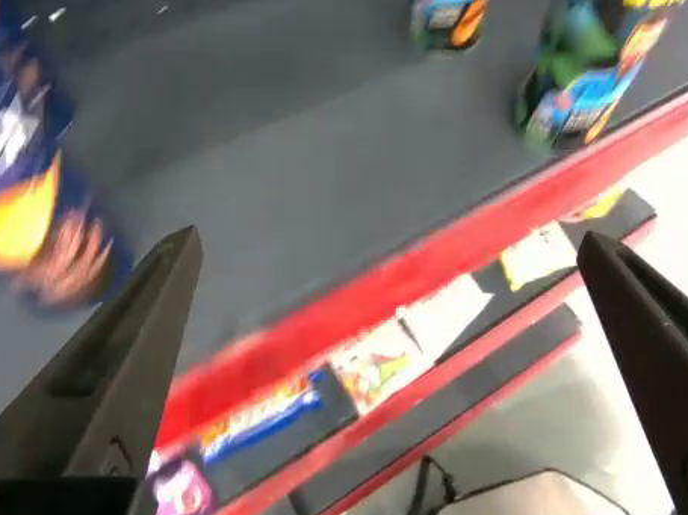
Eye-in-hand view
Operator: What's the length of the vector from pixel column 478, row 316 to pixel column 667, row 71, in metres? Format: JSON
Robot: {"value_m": 0.424}
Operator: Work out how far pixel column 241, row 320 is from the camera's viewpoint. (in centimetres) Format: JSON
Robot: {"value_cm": 29.3}
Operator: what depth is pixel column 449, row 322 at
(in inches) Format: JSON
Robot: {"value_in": 28.9}
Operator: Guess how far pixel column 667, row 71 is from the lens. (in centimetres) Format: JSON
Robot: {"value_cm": 40.8}
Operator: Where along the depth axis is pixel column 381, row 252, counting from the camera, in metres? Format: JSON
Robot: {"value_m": 0.319}
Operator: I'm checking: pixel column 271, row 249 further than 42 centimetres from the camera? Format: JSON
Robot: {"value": false}
